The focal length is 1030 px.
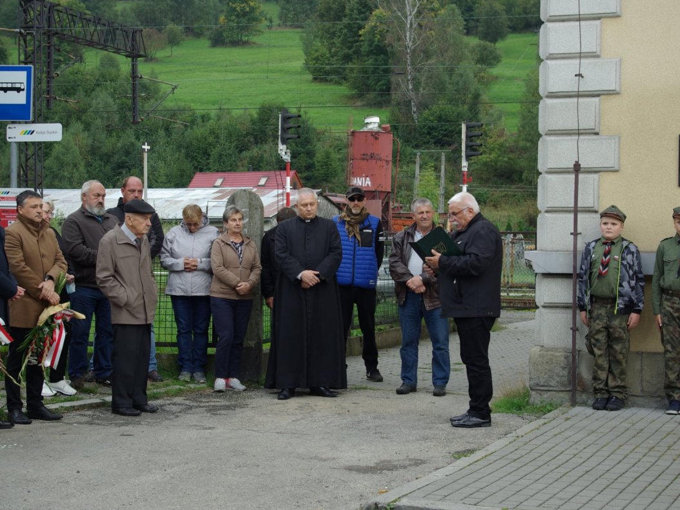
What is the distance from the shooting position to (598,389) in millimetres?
9446

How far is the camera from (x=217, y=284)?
1078cm

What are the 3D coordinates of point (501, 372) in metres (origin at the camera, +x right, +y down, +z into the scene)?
(2.05, 1.50, 13.15)

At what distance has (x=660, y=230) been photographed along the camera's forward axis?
375 inches

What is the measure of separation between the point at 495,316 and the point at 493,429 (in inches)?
37.4

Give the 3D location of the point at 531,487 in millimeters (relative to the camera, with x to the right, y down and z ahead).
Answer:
(1173, 1420, 6329)

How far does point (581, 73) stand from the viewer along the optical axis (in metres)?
9.68

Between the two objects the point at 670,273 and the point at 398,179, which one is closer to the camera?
the point at 670,273

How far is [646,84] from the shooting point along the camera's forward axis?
9.56 meters

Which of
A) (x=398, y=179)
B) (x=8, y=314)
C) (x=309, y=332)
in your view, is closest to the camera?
(x=8, y=314)

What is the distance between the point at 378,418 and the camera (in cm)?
926

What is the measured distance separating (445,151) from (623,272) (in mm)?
68448

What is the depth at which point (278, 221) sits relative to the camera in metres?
11.2

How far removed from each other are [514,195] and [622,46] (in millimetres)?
68744

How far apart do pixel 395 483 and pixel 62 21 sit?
25367mm

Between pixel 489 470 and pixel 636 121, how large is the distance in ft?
13.8

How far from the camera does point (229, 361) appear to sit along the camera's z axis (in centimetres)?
1087

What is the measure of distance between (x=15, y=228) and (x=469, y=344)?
4037mm

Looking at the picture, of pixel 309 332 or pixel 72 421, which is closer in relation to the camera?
pixel 72 421

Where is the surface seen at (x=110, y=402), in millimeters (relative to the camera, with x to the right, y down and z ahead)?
(-2194, 1412, 9863)

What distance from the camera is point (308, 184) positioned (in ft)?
258

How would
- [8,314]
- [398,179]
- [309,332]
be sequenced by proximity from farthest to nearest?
[398,179] > [309,332] > [8,314]

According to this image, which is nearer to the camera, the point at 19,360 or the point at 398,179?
the point at 19,360
